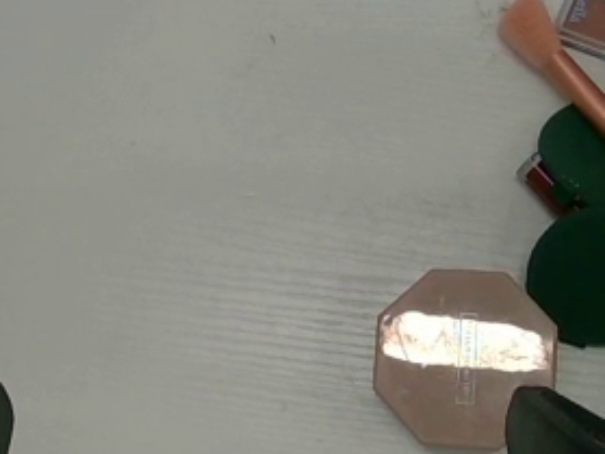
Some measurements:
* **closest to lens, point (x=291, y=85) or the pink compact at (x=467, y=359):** The pink compact at (x=467, y=359)
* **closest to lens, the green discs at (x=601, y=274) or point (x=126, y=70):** The green discs at (x=601, y=274)
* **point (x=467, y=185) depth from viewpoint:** 33.8 centimeters
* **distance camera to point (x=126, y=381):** 33.8 centimeters
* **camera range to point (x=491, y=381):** 29.2 centimeters
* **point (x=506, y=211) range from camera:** 33.3 centimeters
